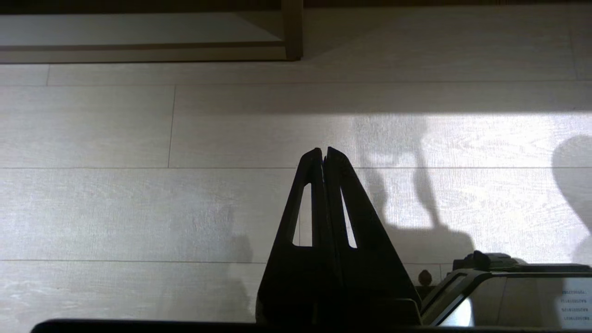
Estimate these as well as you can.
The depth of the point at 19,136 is 0.68m.
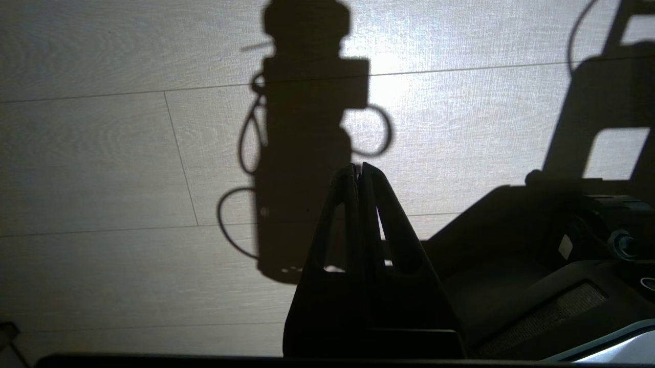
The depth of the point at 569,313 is 0.28m.
